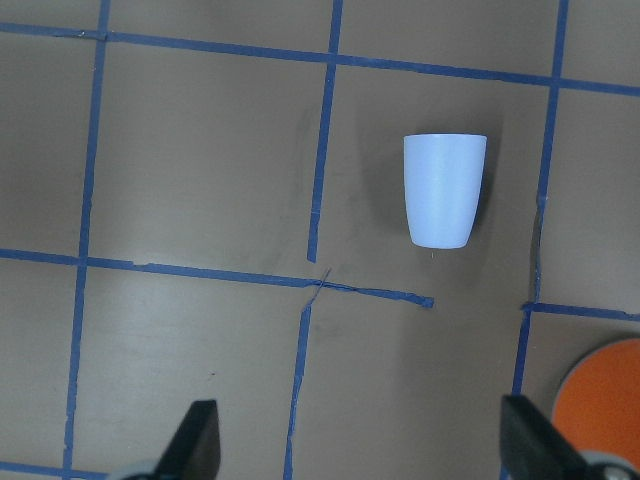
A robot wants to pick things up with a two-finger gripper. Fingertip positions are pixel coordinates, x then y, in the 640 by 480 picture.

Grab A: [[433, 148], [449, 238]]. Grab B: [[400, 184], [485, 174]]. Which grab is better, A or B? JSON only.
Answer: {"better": "B", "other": "too_narrow"}

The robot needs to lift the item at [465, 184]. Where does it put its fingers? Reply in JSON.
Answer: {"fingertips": [[395, 192], [487, 195]]}

